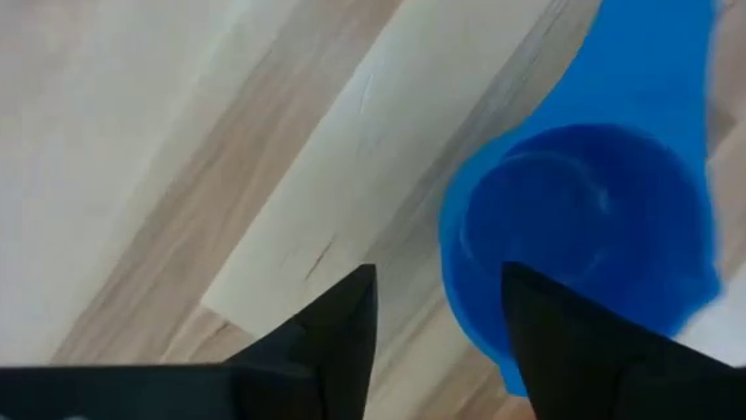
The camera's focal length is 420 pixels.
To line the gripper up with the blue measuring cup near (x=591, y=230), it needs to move 6.2 cm to the right.
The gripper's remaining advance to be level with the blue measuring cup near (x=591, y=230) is 4.9 cm.
